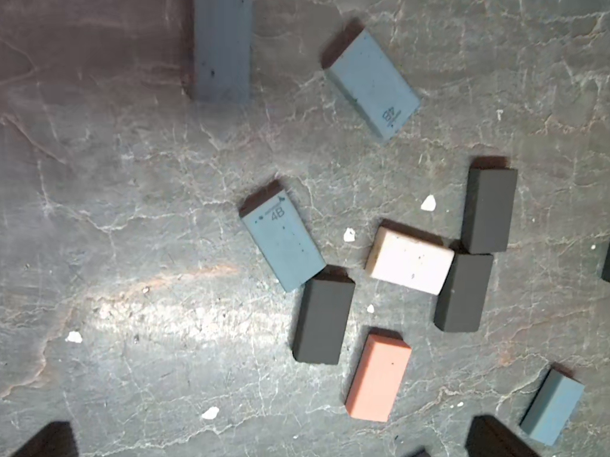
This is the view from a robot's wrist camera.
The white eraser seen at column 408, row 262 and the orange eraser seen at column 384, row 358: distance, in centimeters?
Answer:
It comes to 5 centimeters.
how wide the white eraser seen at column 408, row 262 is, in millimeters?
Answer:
Maybe 25 millimeters.
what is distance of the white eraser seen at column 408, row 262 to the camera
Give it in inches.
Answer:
I'd estimate 8 inches.
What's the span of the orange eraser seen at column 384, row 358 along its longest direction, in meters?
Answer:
Roughly 0.05 meters at its longest.
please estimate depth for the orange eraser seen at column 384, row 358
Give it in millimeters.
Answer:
About 224 millimeters from the camera.
